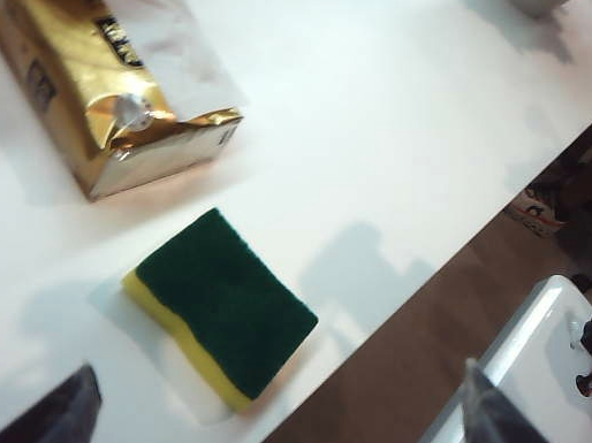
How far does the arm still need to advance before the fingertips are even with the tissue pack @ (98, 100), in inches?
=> Estimated 8.6 in.
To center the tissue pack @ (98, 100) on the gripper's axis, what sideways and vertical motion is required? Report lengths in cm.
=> The gripper should go 12.5 cm left and 2.8 cm down.
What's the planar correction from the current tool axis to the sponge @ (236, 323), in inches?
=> The alignment correction needed for the sponge @ (236, 323) in the gripper's own frame is 1.9 in left and 5.8 in down.
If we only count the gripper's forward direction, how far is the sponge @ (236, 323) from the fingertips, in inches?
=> Close to 6.4 in.
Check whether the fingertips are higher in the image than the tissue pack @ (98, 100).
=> No.
